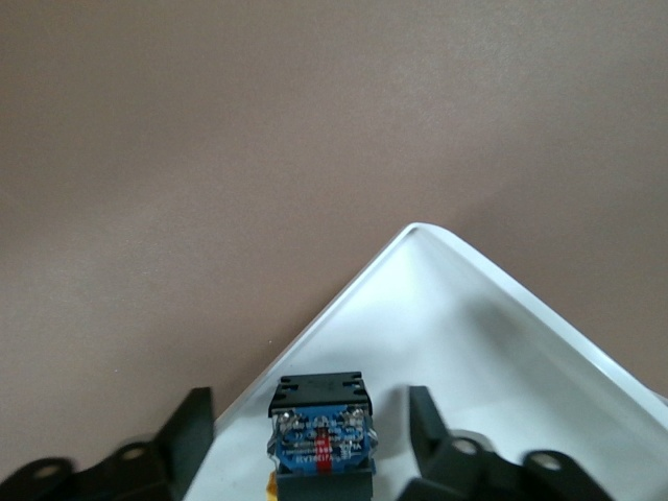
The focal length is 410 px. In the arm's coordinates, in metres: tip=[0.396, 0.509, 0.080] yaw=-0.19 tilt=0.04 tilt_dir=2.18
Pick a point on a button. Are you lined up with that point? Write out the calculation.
Button: at (318, 439)
Where the gripper would land: (309, 399)
Gap right in the image: about 0.005 m
Gap up in the image: about 0.000 m
Image right, in the arm's axes = (cos(yaw), sin(yaw)) = (cos(-0.19), sin(-0.19)) = (0.982, -0.189)
Image up, in the arm's axes = (-sin(yaw), cos(yaw)) = (0.189, 0.982)
Move = gap right * image right + gap up * image up = 0.005 * (0.982, -0.189) + 0.000 * (0.189, 0.982) = (0.005, -0.001) m
Target = tip + move = (0.396, 0.509) + (0.005, -0.001) = (0.401, 0.508) m
Distance to move = sqrt(0.005^2 + (-0.001)^2) = 0.005 m
Lined up (within 0.02 m)? 0.005 < 0.02, so yes
